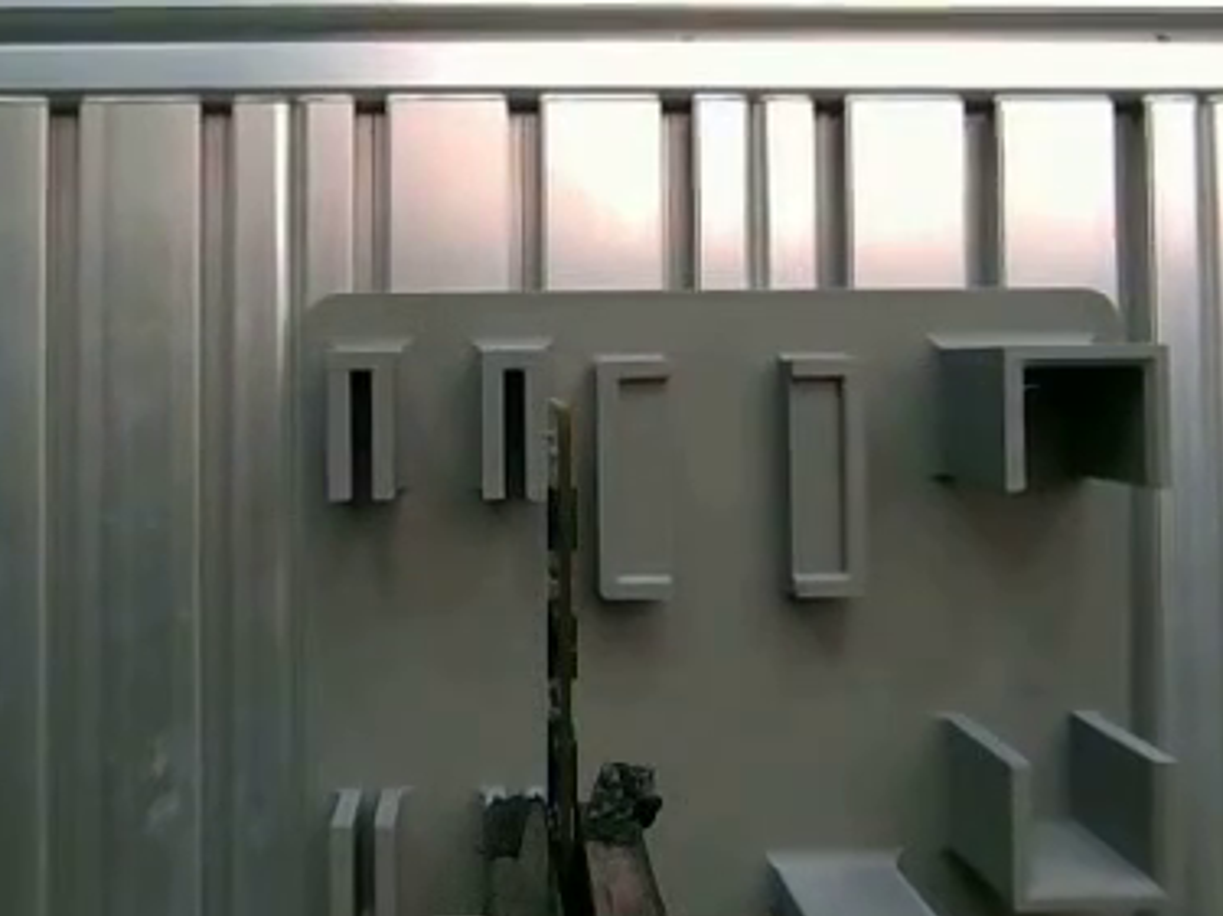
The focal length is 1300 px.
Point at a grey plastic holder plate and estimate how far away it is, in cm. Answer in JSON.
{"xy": [800, 601], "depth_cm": 32.5}
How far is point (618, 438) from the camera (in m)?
0.32
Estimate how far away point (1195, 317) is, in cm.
33.5
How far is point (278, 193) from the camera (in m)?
0.33
